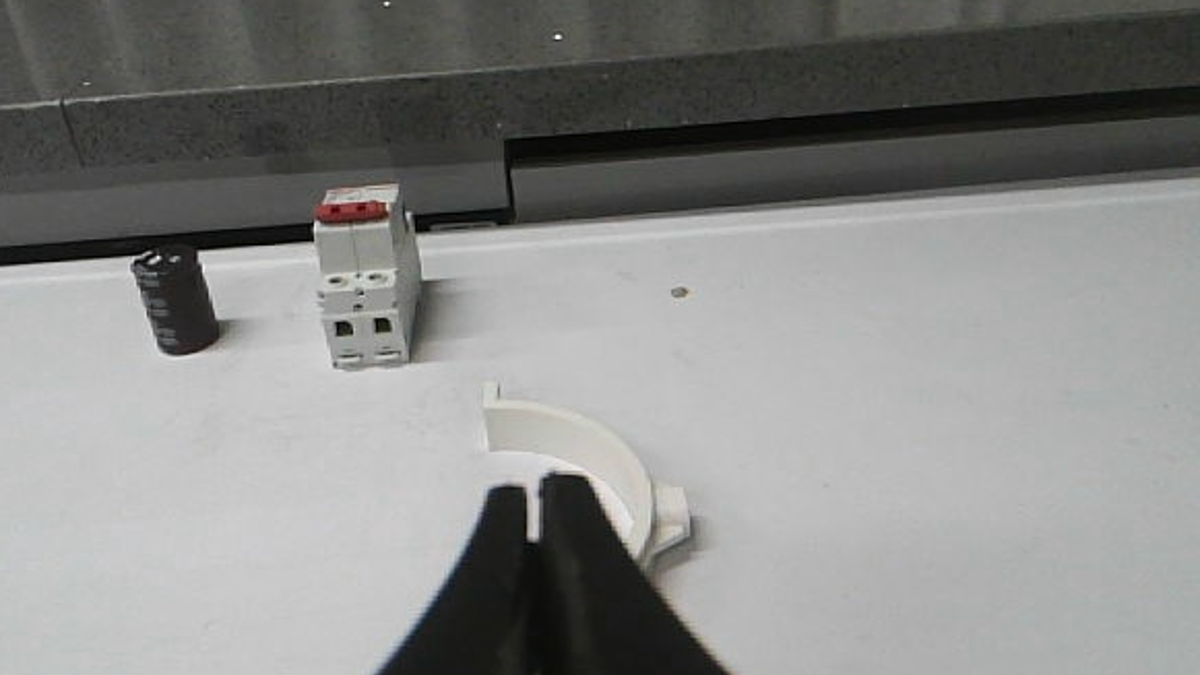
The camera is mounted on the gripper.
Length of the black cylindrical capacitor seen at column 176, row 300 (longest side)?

The length of the black cylindrical capacitor seen at column 176, row 300 is about 2.1 in.

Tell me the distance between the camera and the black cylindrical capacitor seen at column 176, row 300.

The z-distance from the camera to the black cylindrical capacitor seen at column 176, row 300 is 19.0 in.

